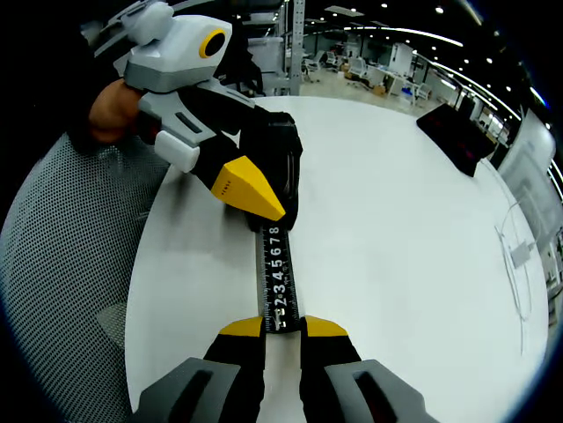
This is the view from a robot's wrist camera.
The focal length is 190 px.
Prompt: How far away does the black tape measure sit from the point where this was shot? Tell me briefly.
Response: Roughly 13.4 cm from the viewpoint.

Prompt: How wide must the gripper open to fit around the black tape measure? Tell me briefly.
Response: I'd say 2.6 cm.

